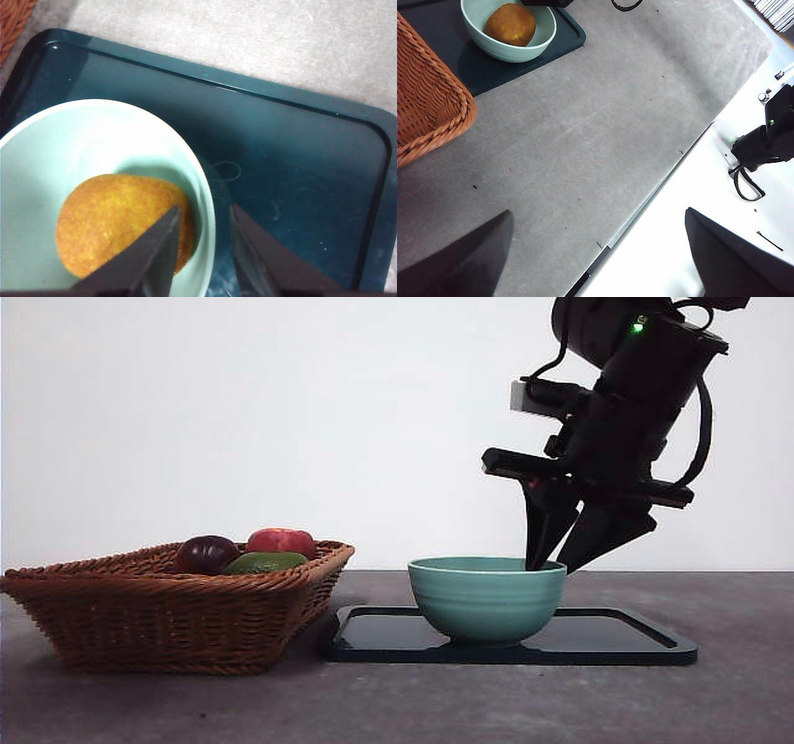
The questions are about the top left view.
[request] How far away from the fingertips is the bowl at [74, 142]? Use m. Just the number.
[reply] 0.083
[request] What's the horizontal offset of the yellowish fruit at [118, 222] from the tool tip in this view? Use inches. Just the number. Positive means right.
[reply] -1.4
